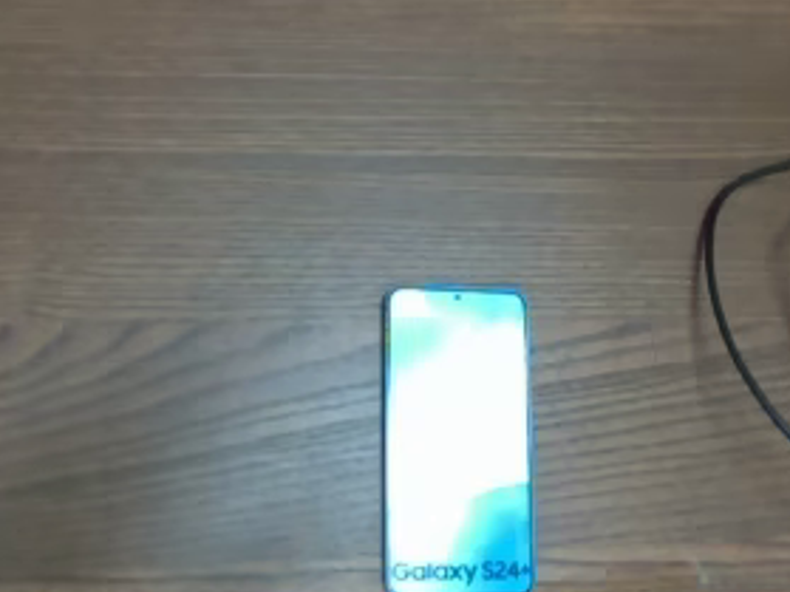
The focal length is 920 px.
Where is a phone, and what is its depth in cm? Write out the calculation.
Position in the image: (457, 329)
Opposite edges: (386, 444), (530, 444)
Size in the image = 530 - 386 = 144 px
Real size ≈ 7.5 cm
Depth = focal length × real size / size in the image = 920 × 7.5 / 144 = 47.9 cm
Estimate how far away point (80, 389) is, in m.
0.449
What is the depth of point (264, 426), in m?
0.462
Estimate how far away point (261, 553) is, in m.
0.451
